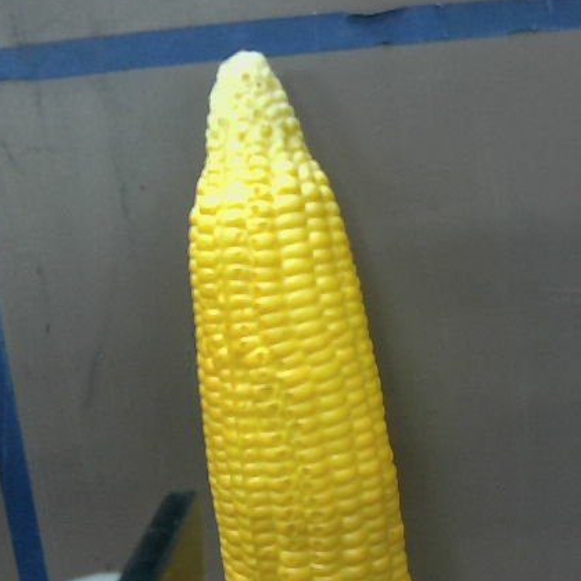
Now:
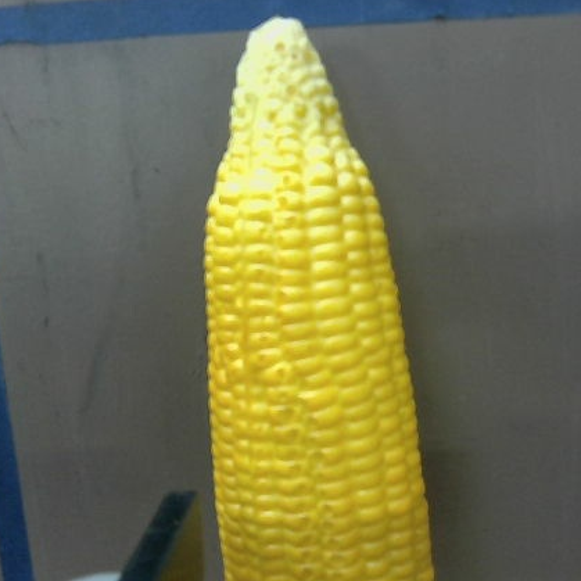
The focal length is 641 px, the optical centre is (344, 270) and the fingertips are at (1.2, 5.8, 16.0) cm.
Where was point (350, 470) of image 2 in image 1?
[324, 438]
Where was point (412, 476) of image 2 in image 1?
[379, 442]
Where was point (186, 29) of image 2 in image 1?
[163, 62]
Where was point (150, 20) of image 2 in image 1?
[130, 55]
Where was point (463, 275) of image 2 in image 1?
[417, 266]
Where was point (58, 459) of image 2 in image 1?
[64, 453]
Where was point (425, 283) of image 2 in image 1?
[383, 274]
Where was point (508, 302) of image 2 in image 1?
[458, 288]
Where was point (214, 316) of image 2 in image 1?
[200, 312]
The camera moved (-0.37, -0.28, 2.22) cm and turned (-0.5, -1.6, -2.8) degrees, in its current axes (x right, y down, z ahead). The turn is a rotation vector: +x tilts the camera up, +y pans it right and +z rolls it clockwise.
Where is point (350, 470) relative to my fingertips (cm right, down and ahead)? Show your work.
In image 1: (324, 438)
Lens distortion: small
With the camera's turn undone = (324, 438) rotated by (0.5, 1.6, 2.8) degrees = (334, 431)
Shift in y = 431 - 470 = -39 px
Pixels from centre = 431 - 270 = 161 px
Depth = (focal length * move down - pixels from centre * move ahead) / shift = (641 * (-0.28) - 161 * 2.22) / (-39) = (-179.48 - 357.42) / (-39) = -536.9 / (-39) = 13.8 cm
Right of the camera = (x - centre x) * depth / focal length = (350 - 344) * 13.8 / 641 = 0.1 cm
Down from the camera = (y - centre y) * depth / focal length = (470 - 270) * 13.8 / 641 = 4.3 cm
Offset = (right, down, depth) - fingertips = (0.1, 4.3, 13.8) - (1.2, 5.8, 16.0) = (-1.1, -1.5, -2.2) cm
If I closed now, would that point be between the fingertips? no
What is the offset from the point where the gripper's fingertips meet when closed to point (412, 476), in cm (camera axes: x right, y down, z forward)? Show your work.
In image 1: (379, 442)
Lens distortion: small
With the camera's turn undone = (379, 442) rotated by (0.5, 1.6, 2.8) degrees = (389, 438)
Shift in y = 438 - 476 = -38 px
Pixels from centre = 438 - 270 = 168 px
Depth = (focal length * move down - pixels from centre * move ahead) / shift = (641 * (-0.28) - 168 * 2.22) / (-38) = (-179.48 - 372.96) / (-38) = -552.44 / (-38) = 14.5 cm
Right of the camera = (x - centre x) * depth / focal length = (412 - 344) * 14.5 / 641 = 1.5 cm
Down from the camera = (y - centre y) * depth / focal length = (476 - 270) * 14.5 / 641 = 4.7 cm
Offset = (right, down, depth) - fingertips = (1.5, 4.7, 14.5) - (1.2, 5.8, 16.0) = (0.3, -1.1, -1.5) cm
If I closed now, would that point be between the fingertips? maybe
